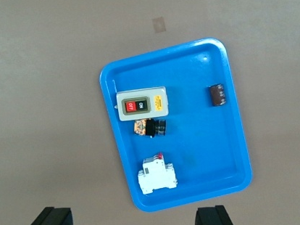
The distance between the camera and the small black push button at column 150, row 127 comes out to 583 mm.
The distance between the camera and the blue tray at column 173, row 123 comes out to 615 mm.
The distance between the camera and the white circuit breaker at column 157, row 175 comes out to 592 mm.
